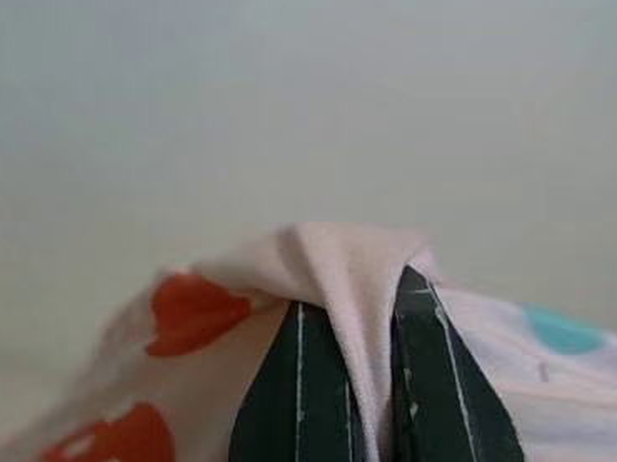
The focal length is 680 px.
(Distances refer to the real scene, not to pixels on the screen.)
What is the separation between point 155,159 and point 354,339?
72.1 cm

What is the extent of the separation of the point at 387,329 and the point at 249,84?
708mm

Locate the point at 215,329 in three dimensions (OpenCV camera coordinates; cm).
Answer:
(-1.7, 1.8, 12.4)

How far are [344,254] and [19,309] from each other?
785 millimetres

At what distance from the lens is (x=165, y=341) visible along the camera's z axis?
13.3 cm

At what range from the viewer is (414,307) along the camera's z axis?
8.9 cm

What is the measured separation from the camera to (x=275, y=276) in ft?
0.321

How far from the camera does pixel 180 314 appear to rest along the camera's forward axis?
0.431ft

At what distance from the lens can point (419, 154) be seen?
0.827 meters

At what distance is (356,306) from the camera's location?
0.087 metres

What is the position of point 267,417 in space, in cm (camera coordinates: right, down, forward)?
(-0.5, 2.1, 7.6)

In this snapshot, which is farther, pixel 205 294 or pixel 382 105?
pixel 382 105

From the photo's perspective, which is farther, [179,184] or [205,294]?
[179,184]

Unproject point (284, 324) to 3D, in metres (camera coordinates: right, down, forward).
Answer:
(-0.003, 0.012, 0.089)

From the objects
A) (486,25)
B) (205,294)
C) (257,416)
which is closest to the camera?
(257,416)

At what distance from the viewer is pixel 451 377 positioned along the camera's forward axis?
0.258 ft

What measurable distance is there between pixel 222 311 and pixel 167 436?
24mm

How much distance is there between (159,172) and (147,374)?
66.7cm

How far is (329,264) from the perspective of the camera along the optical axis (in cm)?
9.4

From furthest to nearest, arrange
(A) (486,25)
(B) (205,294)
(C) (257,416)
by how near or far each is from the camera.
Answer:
(A) (486,25), (B) (205,294), (C) (257,416)

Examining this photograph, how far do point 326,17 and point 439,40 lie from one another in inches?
5.39

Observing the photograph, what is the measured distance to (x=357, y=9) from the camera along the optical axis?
0.757m
